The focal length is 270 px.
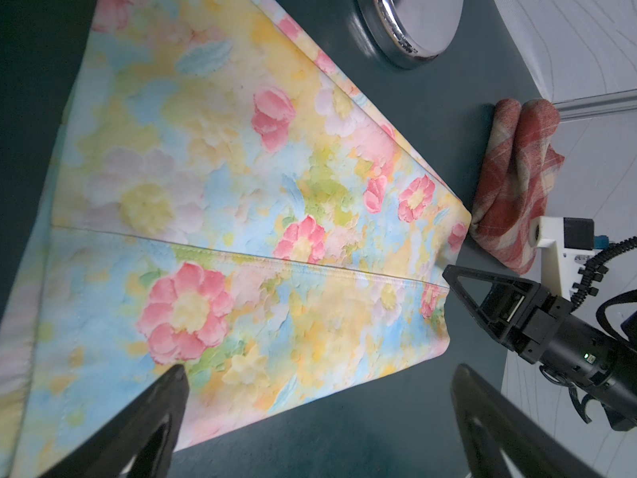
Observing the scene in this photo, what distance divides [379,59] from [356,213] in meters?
0.126

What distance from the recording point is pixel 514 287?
0.267 meters

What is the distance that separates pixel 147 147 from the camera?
0.128 metres

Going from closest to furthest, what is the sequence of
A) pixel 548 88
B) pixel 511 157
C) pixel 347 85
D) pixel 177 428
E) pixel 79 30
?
pixel 177 428 → pixel 79 30 → pixel 347 85 → pixel 511 157 → pixel 548 88

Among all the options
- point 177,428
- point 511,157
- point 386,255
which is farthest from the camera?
point 511,157

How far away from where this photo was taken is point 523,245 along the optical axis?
1.462ft

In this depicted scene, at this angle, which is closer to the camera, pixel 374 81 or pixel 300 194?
pixel 300 194

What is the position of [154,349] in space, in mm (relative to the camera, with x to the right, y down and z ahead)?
(-83, 52, 137)

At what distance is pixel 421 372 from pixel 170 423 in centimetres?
33.1

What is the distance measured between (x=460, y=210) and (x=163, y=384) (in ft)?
1.160

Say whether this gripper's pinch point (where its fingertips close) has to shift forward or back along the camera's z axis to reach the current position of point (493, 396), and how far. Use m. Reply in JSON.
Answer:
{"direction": "back", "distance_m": 0.019}

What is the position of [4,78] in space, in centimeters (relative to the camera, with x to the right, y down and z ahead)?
(-12.0, -5.7, 10.1)

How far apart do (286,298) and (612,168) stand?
0.697m

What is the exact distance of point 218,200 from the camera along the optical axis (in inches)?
5.86

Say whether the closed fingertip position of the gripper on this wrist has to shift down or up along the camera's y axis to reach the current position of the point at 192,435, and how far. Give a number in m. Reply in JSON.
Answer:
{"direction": "down", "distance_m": 0.054}

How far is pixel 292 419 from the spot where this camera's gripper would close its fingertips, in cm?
15.1

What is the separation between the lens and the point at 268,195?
0.167m

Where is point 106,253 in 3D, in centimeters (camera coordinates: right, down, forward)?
(-9.6, 0.6, 12.1)

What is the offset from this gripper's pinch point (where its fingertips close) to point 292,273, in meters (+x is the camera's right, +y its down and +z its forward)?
(-0.018, -0.026, 0.088)

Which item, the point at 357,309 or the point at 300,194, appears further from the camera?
the point at 357,309

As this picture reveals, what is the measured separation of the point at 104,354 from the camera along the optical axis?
12.4 centimetres

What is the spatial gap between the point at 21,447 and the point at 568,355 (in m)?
0.368

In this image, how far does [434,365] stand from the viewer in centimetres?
36.7

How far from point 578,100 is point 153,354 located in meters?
0.800

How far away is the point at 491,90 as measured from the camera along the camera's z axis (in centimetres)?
37.5

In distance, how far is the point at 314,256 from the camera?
0.196 m

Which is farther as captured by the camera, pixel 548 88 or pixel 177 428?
pixel 548 88
